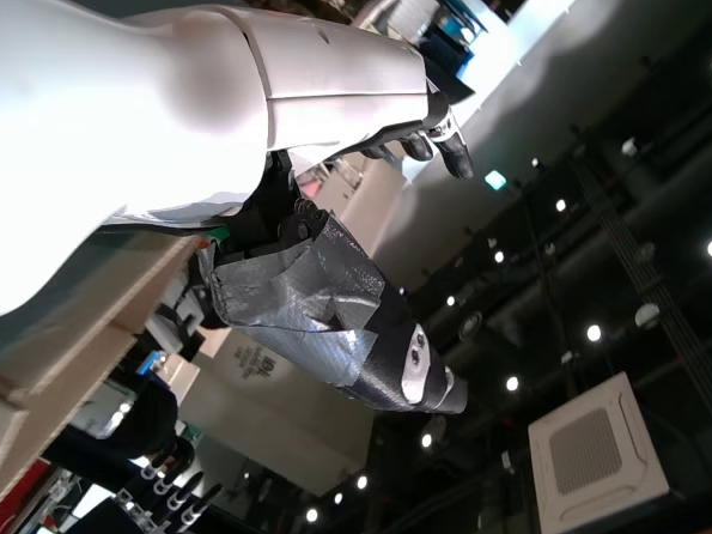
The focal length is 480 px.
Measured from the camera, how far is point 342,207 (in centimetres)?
197.4

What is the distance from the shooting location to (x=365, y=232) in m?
2.01

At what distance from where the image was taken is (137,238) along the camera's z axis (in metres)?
0.32

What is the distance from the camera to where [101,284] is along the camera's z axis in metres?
0.28

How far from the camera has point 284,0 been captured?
129.54 inches

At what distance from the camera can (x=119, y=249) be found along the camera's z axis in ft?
1.00

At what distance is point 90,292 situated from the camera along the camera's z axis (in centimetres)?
27.9

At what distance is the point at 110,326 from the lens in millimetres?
469

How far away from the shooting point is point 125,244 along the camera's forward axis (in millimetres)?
310
